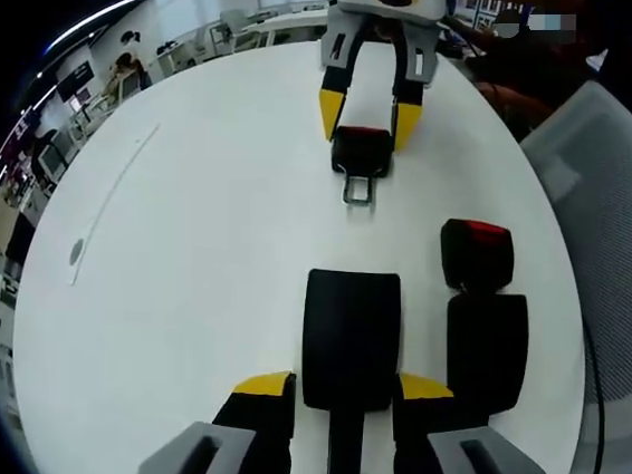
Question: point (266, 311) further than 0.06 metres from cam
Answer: yep

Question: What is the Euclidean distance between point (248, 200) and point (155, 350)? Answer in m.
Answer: 0.146 metres

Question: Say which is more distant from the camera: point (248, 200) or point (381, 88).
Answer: point (381, 88)

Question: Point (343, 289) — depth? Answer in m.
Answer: 0.117 metres

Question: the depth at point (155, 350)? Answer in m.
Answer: 0.137 metres

